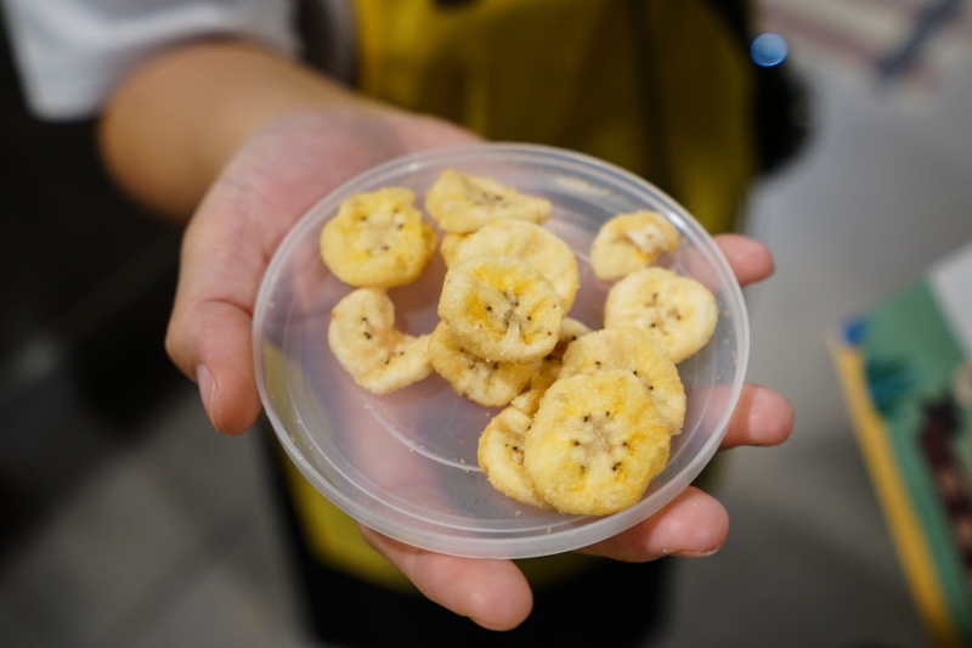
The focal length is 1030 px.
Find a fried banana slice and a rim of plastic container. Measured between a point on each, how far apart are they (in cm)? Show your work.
Fried banana slice: at (595, 443), depth: about 23.0 cm
Rim of plastic container: at (581, 522), depth: about 23.0 cm
Difference across the image: about 1.8 cm
Depth difference = 23.0 - 23.0 = 0.0 cm
Distance = sqrt(difference across the image^2 + depth difference^2) = sqrt(1.8^2 + 0.0^2) = 1.8 cm
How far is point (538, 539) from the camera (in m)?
0.23
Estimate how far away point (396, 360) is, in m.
0.25
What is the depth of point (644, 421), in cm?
22.8
